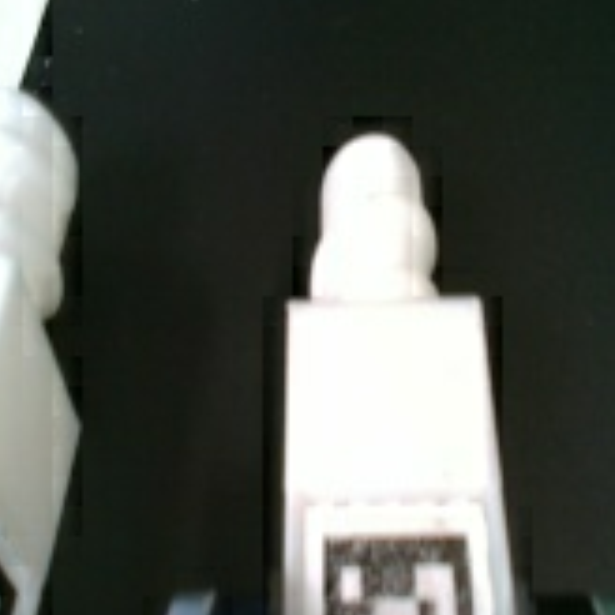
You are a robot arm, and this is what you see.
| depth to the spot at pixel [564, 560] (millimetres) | 107 |
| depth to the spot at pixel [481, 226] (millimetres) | 133 |
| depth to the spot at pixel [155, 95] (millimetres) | 148 |
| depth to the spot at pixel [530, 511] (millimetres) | 110 |
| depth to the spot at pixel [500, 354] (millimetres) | 122 |
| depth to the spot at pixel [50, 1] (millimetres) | 159 |
